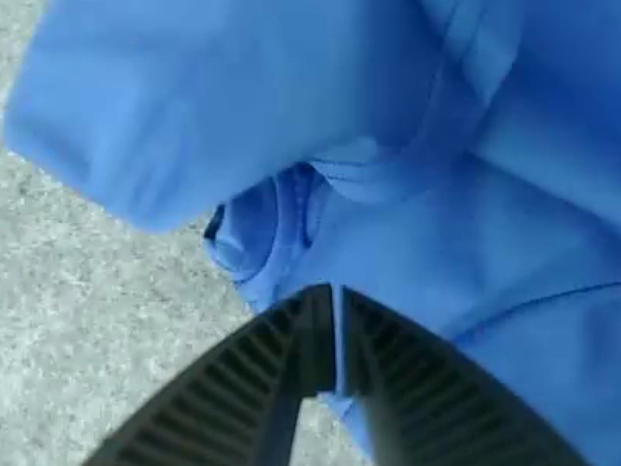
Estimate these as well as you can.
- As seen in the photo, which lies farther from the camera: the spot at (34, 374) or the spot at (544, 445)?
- the spot at (34, 374)
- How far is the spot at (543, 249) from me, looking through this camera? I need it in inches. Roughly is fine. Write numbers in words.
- seven inches
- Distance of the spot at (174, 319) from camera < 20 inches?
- yes
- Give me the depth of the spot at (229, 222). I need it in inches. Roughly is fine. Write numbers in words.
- eight inches
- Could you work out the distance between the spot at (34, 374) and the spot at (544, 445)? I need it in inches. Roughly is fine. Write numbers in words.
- eight inches
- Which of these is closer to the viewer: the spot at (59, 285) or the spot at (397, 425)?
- the spot at (397, 425)
